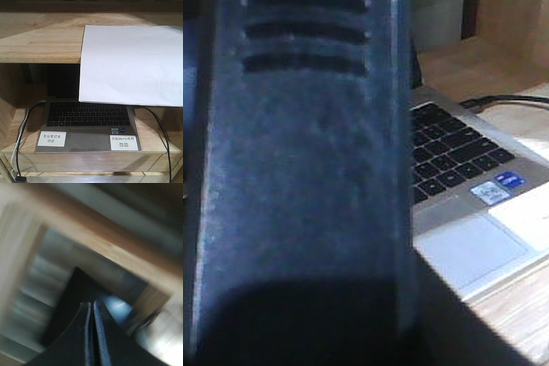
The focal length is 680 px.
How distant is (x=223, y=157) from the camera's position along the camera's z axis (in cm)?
8.6

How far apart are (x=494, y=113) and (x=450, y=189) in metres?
0.15

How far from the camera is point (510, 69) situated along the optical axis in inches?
29.81

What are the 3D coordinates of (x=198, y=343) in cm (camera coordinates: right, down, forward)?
(-2.0, 1.9, 8.0)

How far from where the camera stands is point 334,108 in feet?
0.29

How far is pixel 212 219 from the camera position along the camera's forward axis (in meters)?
0.09

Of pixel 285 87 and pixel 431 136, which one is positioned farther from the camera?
pixel 431 136

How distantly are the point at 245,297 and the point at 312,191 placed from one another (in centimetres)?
1.6

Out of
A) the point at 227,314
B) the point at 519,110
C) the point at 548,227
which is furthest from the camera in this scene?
the point at 519,110

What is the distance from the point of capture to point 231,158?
0.09 metres

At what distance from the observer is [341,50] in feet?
0.30

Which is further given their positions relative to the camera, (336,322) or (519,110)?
(519,110)

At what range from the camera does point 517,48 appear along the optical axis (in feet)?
2.57

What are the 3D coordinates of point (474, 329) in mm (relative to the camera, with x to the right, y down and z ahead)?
(13, 18, 88)

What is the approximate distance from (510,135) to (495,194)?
0.355 feet

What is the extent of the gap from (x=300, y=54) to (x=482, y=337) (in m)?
0.04

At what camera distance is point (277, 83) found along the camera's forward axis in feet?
0.29

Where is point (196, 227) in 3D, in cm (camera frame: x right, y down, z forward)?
(-2.1, 0.6, 8.5)

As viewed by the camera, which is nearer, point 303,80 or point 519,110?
point 303,80

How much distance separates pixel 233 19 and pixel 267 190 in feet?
0.08

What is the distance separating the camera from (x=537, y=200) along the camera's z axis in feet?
1.83

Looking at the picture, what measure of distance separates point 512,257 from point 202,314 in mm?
443

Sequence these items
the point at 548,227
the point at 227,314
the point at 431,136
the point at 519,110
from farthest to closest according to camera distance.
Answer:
the point at 519,110 > the point at 431,136 > the point at 548,227 > the point at 227,314
